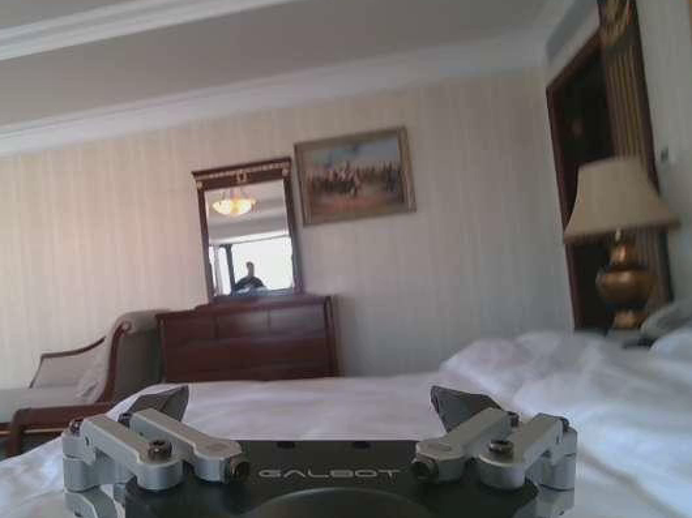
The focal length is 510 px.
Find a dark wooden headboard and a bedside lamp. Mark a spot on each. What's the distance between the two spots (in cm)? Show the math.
Dark wooden headboard: at (256, 337), depth ≈ 322.7 cm
Bedside lamp: at (619, 202), depth ≈ 203.7 cm
Gap across the image ≈ 166.9 cm
Depth gap = 322.7 − 203.7 = 119.0 cm
Straight-line distance = √(gap across the image² + depth gap²) = √(166.9² + 119.0²) = 205.0 cm
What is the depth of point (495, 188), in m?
3.442
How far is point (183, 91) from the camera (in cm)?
373.8
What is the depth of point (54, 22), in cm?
286.0
